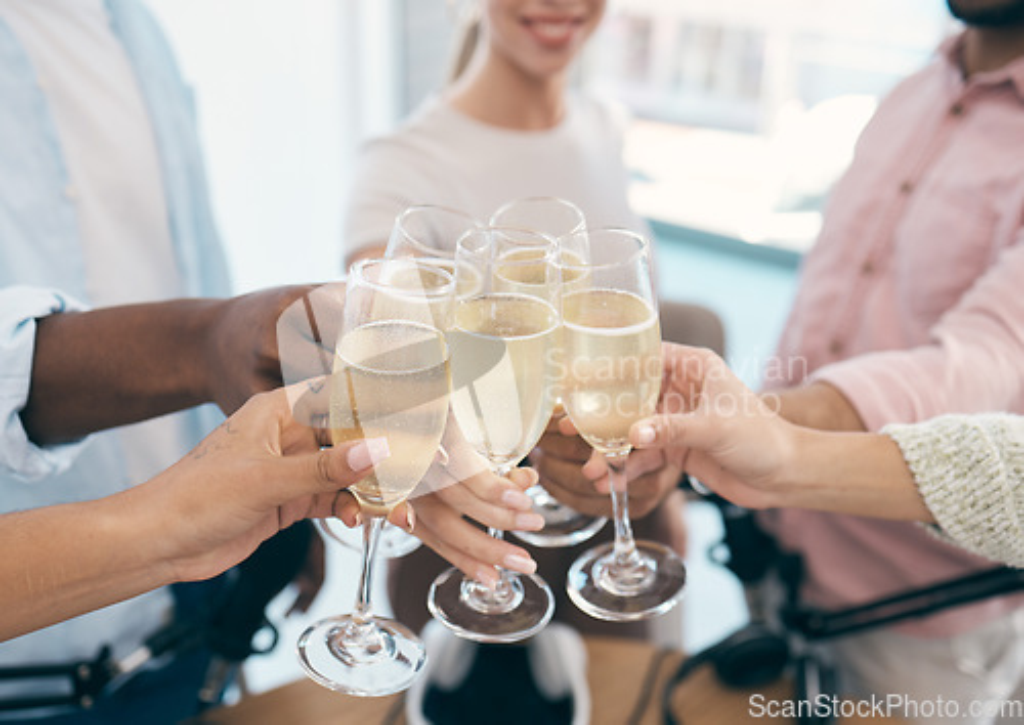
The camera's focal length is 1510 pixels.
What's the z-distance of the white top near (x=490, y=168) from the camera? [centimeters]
It's roughly 191.8 cm from the lens.

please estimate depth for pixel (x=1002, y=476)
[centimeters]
Close to 132.8 cm.

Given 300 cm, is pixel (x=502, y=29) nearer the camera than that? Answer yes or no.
Yes

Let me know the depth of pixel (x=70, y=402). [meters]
Its depth is about 1.287 m.

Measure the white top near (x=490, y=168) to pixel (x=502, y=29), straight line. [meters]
roughly 0.175 m

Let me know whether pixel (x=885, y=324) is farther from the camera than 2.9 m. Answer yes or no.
No

